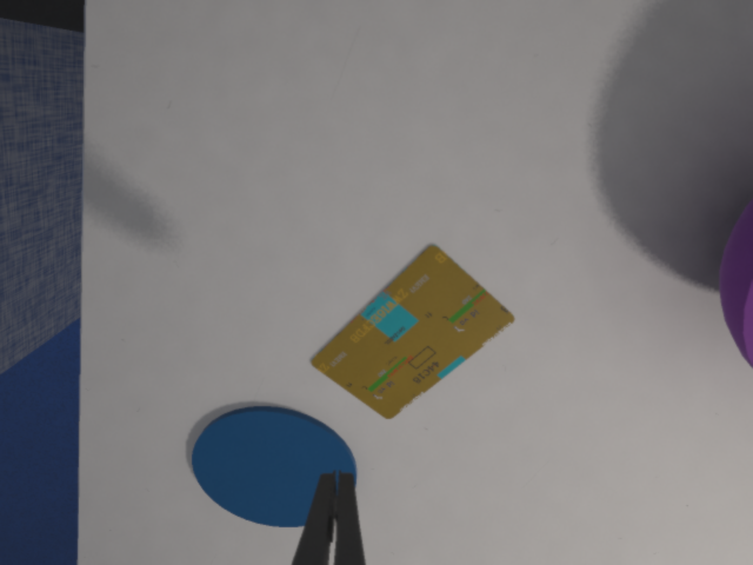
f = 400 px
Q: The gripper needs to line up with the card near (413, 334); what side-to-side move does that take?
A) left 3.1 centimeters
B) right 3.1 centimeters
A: B) right 3.1 centimeters
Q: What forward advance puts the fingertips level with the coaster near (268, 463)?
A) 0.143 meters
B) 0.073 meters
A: B) 0.073 meters
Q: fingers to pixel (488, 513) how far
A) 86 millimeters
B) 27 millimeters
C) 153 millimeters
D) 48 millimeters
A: C) 153 millimeters
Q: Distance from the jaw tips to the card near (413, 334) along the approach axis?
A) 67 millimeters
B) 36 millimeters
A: A) 67 millimeters
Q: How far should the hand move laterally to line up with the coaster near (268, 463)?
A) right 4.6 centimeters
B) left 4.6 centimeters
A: B) left 4.6 centimeters
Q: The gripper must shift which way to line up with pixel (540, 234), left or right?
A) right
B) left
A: A) right
